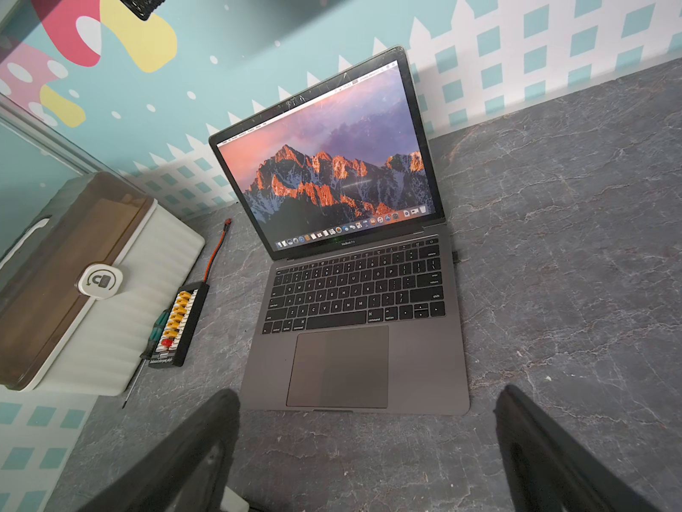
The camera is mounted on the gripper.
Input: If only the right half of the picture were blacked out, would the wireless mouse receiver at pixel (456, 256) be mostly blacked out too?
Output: yes
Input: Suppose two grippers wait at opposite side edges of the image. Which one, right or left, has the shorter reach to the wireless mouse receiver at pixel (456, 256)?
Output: right
